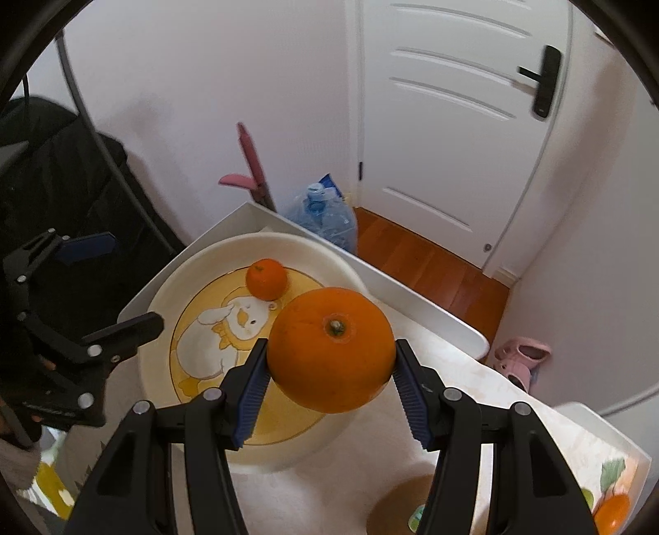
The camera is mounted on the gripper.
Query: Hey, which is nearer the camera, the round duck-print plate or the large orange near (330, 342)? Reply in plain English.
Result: The nearer one is the large orange.
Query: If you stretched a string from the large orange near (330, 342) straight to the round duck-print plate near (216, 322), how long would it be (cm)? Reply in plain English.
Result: Looks like 15.3 cm.
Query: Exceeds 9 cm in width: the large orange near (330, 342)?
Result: nope
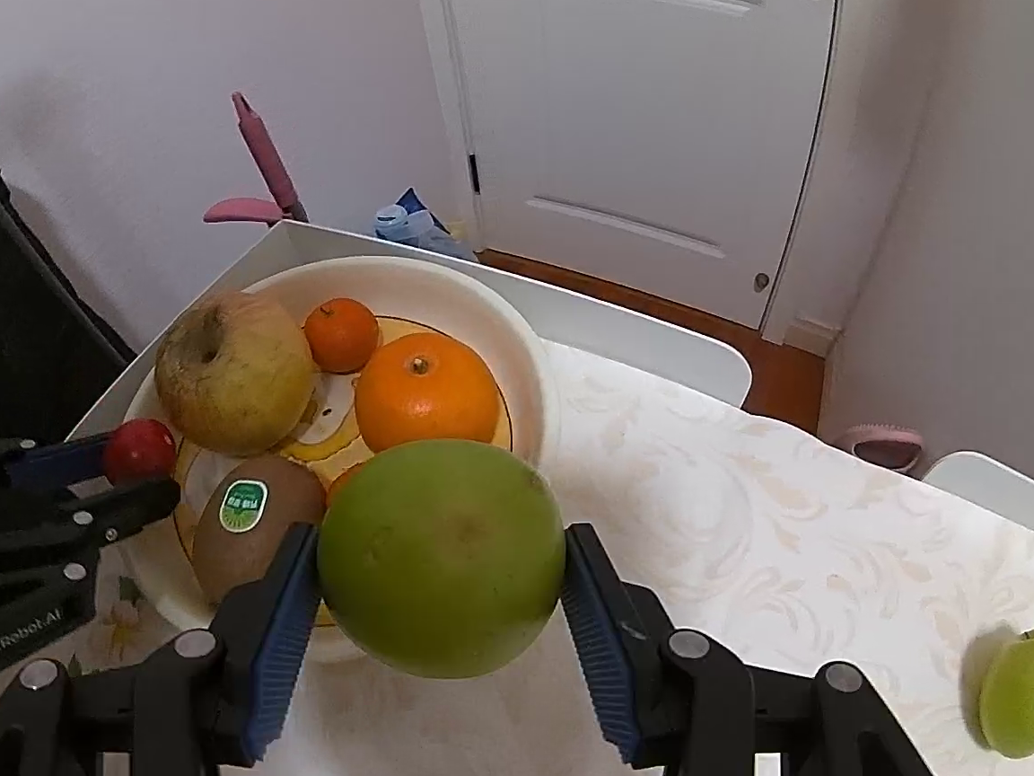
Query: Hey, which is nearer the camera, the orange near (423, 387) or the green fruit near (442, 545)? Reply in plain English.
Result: The nearer one is the green fruit.
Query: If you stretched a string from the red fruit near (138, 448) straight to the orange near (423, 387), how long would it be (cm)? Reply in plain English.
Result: Looks like 11.2 cm.
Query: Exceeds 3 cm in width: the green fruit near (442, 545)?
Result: yep
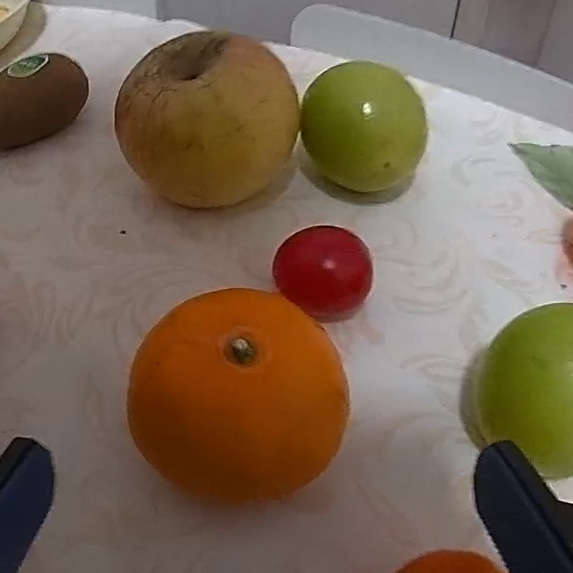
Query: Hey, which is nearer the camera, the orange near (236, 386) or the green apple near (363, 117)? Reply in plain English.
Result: The nearer one is the orange.
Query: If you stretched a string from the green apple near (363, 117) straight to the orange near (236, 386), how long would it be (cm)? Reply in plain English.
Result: Looks like 12.2 cm.
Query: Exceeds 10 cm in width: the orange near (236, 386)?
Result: nope
